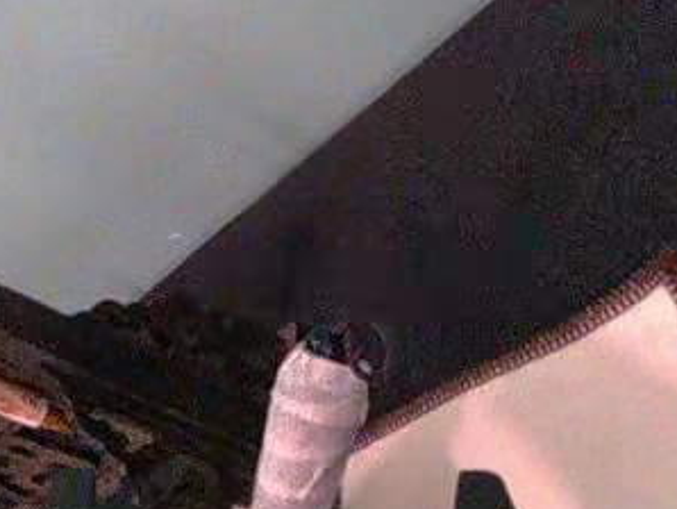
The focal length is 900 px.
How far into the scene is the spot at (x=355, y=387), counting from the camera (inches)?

5.6 in.

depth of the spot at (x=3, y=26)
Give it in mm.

355 mm.

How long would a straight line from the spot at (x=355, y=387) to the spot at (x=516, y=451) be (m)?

0.118 m.

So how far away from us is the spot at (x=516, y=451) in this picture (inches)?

9.7 in.

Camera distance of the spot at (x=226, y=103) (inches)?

15.5 in.

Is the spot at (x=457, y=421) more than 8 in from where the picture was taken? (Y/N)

Y.

